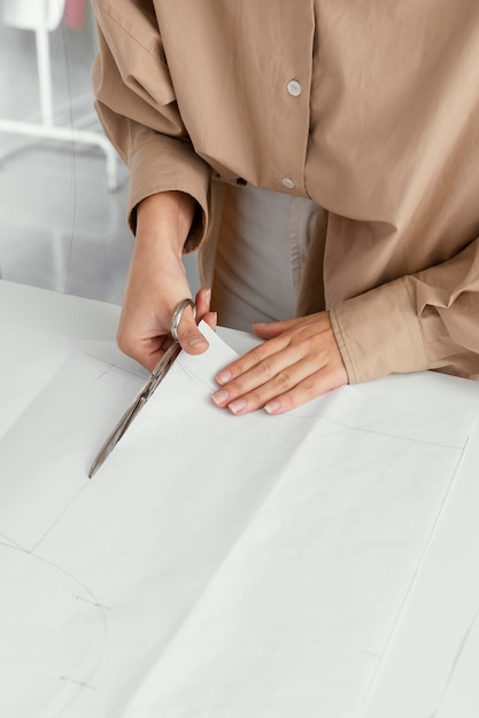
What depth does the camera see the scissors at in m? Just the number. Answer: 1.41
